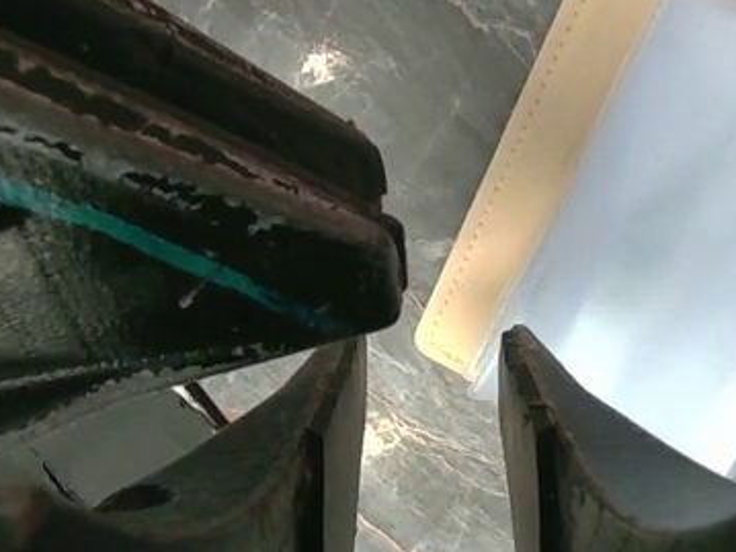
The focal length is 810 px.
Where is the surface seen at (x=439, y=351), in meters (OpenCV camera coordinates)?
(0.017, 0.018, 0.191)

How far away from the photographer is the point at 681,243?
6.19 inches

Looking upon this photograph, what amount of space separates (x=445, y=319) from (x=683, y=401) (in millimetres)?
56

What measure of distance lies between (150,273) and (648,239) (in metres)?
0.115

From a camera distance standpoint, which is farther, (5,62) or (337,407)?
(337,407)

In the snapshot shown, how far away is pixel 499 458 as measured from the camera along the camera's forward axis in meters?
0.196

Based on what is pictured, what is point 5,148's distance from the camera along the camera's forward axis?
63mm

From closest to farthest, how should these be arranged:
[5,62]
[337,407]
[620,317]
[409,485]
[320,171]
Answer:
[5,62] → [320,171] → [337,407] → [620,317] → [409,485]

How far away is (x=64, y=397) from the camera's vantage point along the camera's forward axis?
3.26 inches

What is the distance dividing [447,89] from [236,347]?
0.329ft

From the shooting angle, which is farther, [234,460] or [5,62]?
[234,460]

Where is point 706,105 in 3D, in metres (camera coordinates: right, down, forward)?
(0.065, -0.033, 0.147)

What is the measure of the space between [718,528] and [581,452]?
0.154 feet

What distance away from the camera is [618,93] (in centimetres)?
15.3

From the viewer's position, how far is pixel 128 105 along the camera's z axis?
7.2 cm

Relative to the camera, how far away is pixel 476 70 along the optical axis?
16.3cm

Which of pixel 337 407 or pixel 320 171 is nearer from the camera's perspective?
pixel 320 171

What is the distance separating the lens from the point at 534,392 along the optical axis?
10.9cm

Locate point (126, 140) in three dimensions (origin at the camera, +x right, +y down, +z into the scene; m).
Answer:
(-0.020, -0.011, 0.068)

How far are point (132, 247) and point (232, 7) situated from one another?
0.400 feet

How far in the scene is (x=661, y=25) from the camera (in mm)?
145

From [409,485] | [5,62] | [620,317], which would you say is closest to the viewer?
[5,62]
